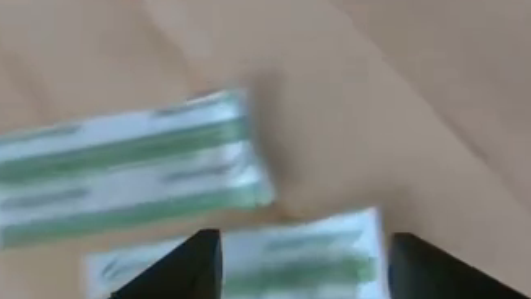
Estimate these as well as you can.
### How far does the arm still need to advance before the fingertips are even with the thin paper packet at (99,174) (centimetres)? Leave out the unit.
5.7

### lateral delta fingertips to the thin paper packet at (99,174)
Give it in centimetres.
left: 6.3

